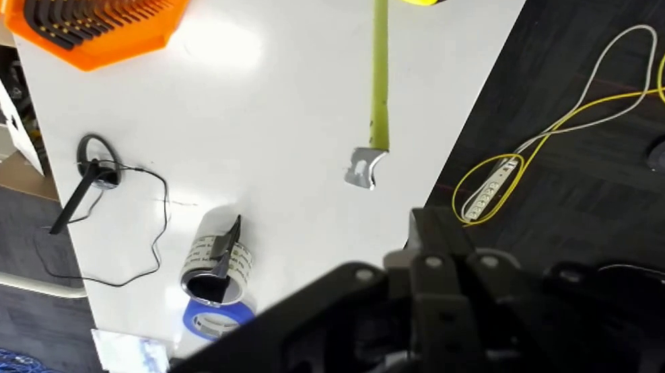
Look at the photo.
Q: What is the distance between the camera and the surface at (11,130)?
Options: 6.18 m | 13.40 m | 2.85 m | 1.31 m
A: 1.31 m
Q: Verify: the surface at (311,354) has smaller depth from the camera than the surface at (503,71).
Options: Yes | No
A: Yes
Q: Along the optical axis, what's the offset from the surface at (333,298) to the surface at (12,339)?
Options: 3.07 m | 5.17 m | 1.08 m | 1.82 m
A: 3.07 m
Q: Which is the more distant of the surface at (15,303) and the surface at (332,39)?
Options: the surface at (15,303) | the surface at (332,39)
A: the surface at (15,303)
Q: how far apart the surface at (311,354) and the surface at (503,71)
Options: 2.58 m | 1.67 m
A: 1.67 m
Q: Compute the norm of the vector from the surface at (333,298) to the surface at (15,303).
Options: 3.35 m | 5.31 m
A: 3.35 m
